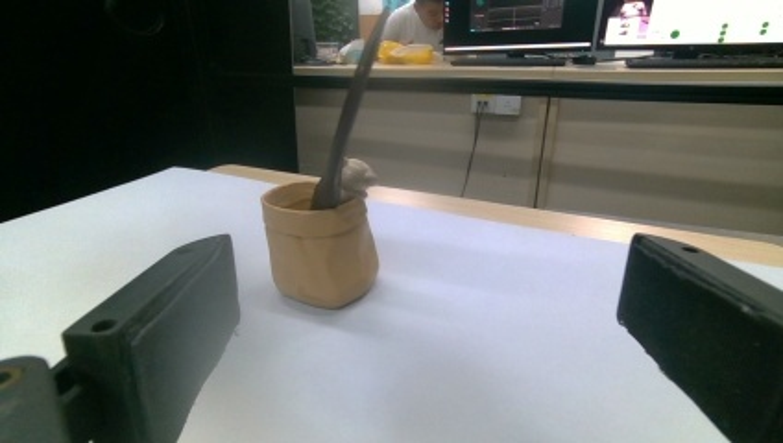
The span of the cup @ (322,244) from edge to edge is 7.6 centimetres.
